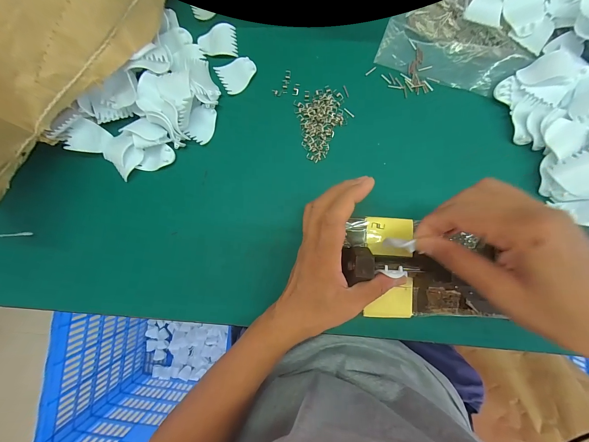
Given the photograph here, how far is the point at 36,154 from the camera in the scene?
0.29m

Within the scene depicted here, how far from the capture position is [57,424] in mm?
658

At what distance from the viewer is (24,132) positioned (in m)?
0.26

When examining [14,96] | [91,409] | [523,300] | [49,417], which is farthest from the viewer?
[91,409]

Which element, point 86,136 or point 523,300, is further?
point 86,136

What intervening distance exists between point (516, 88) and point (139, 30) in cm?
41.2

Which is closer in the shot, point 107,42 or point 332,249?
point 332,249

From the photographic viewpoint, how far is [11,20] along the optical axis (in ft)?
0.73

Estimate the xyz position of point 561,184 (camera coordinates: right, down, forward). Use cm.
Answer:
(27.5, -3.8, 26.8)

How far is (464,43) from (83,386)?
112.6 centimetres

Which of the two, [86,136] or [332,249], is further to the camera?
[86,136]

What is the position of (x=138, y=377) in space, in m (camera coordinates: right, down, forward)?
(-0.575, 0.577, 0.957)

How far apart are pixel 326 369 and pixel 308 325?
142 mm

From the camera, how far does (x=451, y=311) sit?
0.28 m

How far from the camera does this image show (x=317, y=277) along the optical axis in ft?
0.76

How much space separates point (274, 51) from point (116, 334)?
962 mm

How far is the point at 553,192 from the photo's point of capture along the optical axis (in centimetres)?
27.8

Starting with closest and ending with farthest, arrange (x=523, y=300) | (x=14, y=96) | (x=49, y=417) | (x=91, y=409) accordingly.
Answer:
(x=523, y=300)
(x=14, y=96)
(x=49, y=417)
(x=91, y=409)

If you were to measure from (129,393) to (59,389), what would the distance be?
312mm

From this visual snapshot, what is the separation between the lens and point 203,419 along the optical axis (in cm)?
25.3

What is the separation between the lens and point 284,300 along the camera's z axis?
25.9cm

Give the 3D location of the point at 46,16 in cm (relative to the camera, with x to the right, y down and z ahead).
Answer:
(-22.0, -18.2, 23.1)

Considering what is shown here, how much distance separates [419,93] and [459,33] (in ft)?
0.26
